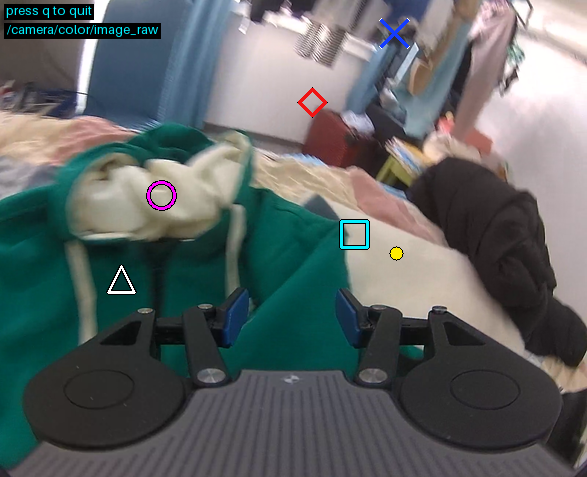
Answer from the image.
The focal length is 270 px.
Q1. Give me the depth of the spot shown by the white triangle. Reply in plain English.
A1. Depth: 24.3 centimetres.

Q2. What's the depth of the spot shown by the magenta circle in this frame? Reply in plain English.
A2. Roughly 26.8 centimetres from the viewpoint.

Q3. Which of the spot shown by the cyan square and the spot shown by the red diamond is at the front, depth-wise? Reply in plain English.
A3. The spot shown by the cyan square is closest.

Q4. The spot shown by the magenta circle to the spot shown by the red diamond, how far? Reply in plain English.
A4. My estimate is 194.0 centimetres.

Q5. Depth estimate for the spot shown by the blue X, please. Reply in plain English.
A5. Depth: 100.3 centimetres.

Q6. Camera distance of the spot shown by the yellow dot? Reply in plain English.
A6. Maybe 39.3 centimetres.

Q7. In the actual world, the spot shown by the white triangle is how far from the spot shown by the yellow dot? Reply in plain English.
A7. It's about 36.8 centimetres.

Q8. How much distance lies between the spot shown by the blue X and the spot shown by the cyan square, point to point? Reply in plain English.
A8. They're about 119.4 centimetres apart.

